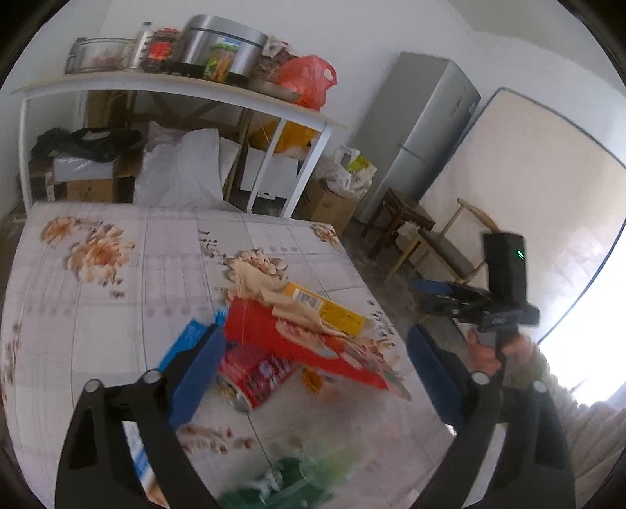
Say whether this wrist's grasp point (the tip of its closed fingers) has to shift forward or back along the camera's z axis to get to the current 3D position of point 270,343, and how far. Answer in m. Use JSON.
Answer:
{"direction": "forward", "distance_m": 0.055}

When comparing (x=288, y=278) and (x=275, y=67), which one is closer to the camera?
(x=288, y=278)

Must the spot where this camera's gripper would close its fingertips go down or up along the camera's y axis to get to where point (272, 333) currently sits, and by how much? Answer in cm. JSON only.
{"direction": "down", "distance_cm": 2.6}

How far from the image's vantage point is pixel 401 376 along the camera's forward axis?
346 mm

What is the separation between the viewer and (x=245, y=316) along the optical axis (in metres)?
0.216

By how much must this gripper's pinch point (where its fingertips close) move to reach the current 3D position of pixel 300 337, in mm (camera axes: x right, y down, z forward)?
(-12, 34, 89)

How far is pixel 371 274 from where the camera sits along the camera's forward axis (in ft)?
4.946

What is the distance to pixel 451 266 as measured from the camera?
3.718ft

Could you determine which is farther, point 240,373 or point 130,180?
point 130,180

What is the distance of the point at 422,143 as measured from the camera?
157.2 centimetres

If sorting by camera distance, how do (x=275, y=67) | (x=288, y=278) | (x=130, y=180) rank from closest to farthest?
1. (x=288, y=278)
2. (x=275, y=67)
3. (x=130, y=180)

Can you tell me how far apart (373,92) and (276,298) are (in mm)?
2268

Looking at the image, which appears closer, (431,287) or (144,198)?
(431,287)

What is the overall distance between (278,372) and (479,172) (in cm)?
191.6

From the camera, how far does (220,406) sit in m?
0.213

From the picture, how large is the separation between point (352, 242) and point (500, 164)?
1.308 metres

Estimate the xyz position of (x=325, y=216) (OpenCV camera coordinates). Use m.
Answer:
(0.082, -0.313, 1.559)

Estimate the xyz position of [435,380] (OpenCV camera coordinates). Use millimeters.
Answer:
(51, 49, 83)

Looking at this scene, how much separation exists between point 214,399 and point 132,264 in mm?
231

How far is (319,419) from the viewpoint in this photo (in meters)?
0.247

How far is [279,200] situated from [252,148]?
17.19 inches

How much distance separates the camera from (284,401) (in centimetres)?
24.9

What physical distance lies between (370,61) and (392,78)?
0.816 feet

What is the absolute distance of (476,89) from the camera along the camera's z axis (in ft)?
4.163

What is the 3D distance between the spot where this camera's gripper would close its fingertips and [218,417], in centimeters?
17.6

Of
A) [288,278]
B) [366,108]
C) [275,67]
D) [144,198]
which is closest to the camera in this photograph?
[288,278]

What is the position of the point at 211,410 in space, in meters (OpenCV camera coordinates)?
(-0.108, 0.155, 0.204)
